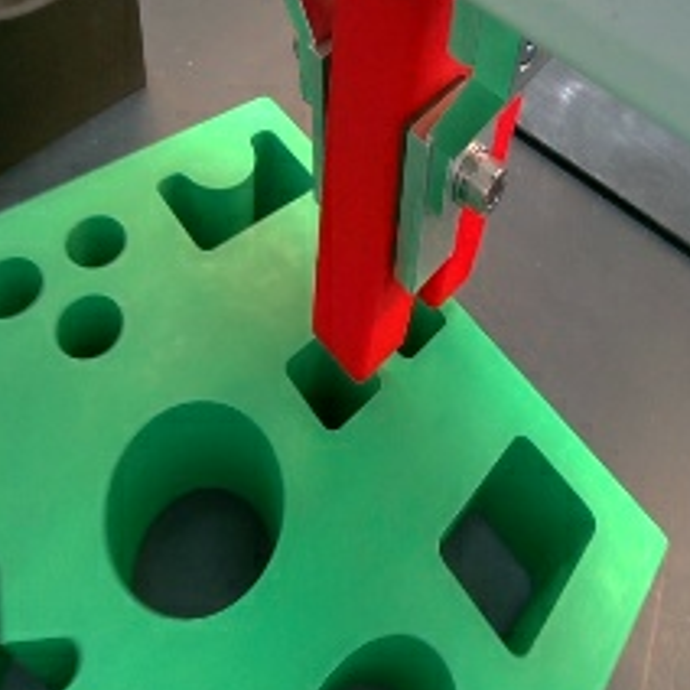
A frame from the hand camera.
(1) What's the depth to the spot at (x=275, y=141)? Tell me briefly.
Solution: The spot at (x=275, y=141) sits about 24.6 cm away.
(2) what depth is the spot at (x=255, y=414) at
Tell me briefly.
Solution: About 17.2 cm from the camera.
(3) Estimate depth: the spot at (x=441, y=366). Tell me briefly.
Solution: 19.5 cm, roughly.
